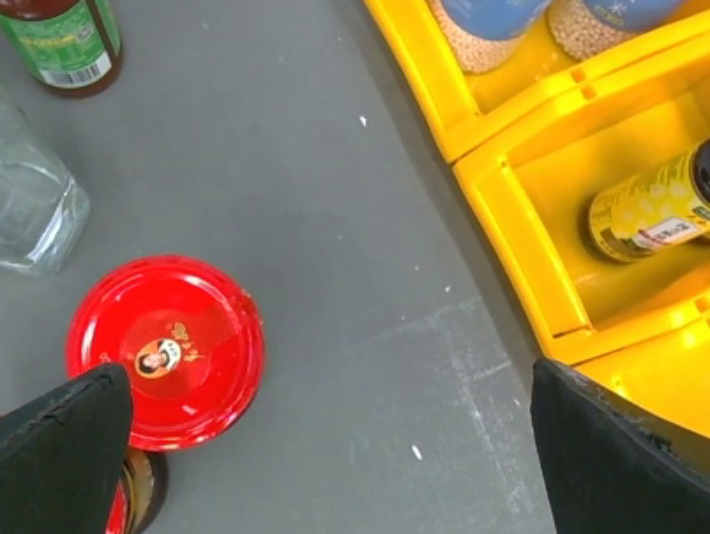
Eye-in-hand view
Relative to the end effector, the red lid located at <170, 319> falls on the left.
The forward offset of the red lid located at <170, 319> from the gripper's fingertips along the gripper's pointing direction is 5.9 cm.
